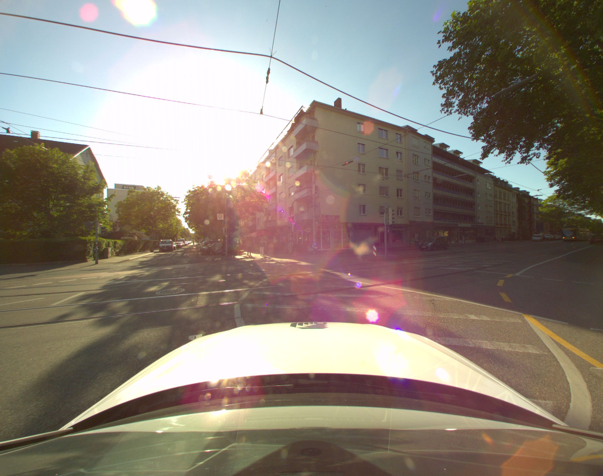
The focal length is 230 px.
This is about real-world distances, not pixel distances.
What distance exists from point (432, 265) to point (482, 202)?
2048 inches

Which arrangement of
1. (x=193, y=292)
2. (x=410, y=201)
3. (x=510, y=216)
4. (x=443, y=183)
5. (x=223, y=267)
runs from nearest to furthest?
(x=193, y=292), (x=223, y=267), (x=410, y=201), (x=443, y=183), (x=510, y=216)

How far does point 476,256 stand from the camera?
1759cm

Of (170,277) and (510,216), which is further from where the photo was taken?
(510,216)

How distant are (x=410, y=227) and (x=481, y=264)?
22.7m

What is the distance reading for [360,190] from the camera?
30.1m

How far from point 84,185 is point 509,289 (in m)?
33.6

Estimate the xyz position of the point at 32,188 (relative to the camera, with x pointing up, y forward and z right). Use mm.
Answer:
(3887, 18515, -22378)

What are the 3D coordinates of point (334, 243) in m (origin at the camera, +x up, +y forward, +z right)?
(-0.86, 28.01, 3.63)

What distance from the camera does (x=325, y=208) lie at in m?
27.3

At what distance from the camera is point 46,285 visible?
860cm

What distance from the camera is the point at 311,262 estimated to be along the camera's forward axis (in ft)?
50.4

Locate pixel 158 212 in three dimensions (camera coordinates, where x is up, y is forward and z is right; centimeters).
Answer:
(544, 5161, -3365)

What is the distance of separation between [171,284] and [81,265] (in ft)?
48.7

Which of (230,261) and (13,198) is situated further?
(13,198)

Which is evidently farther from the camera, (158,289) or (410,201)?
(410,201)

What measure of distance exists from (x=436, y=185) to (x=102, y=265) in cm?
4942

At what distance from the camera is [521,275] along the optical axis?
8878mm

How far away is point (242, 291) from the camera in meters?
7.10

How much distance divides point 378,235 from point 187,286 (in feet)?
117

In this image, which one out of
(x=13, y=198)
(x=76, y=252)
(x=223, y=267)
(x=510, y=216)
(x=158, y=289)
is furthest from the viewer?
(x=510, y=216)

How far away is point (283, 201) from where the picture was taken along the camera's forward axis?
33306 millimetres

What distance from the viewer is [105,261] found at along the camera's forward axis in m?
20.0
